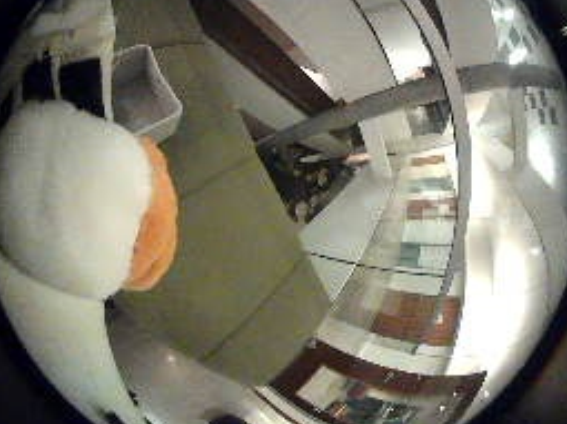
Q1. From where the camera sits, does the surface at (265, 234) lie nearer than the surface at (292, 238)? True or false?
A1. true

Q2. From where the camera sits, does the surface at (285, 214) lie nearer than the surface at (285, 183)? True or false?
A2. true

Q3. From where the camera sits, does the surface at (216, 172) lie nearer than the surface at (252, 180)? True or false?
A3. true

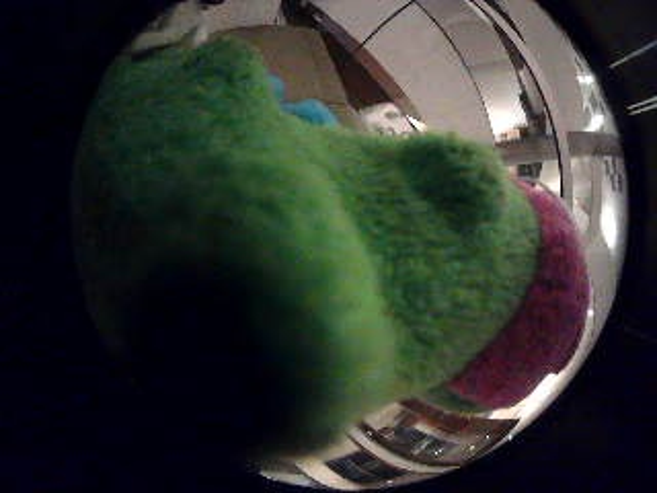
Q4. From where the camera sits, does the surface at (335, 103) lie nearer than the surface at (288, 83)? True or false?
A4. false

